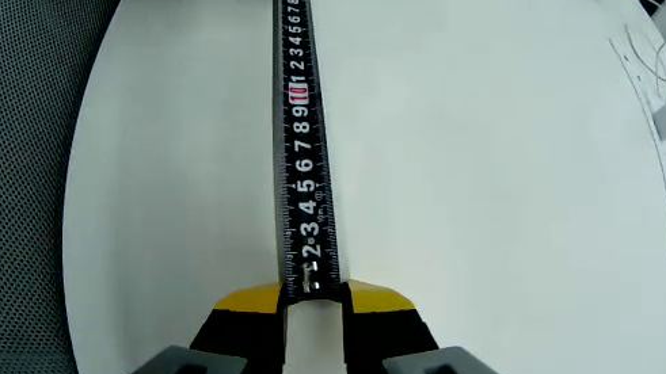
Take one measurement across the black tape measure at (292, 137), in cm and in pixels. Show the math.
Physical span ≈ 2.5 cm
Edges: (274, 140), (324, 134)
Span in the image = √((324 - 274)² + (140 - 134)²) = 50 px
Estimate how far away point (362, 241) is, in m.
0.132
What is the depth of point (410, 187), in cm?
14.1
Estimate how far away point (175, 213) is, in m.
0.139
